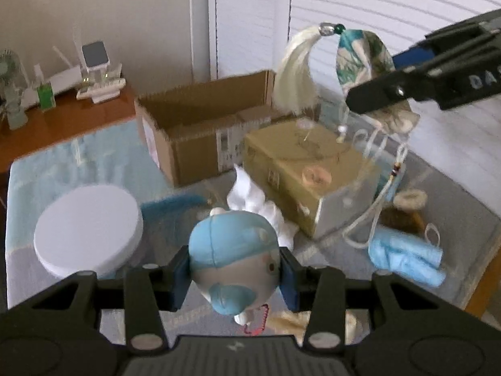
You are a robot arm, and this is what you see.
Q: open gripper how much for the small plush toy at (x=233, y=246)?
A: 4.4 cm.
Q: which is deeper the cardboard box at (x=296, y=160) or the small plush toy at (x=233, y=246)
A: The cardboard box.
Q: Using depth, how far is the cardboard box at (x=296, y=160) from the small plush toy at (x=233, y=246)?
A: 19.8 cm.
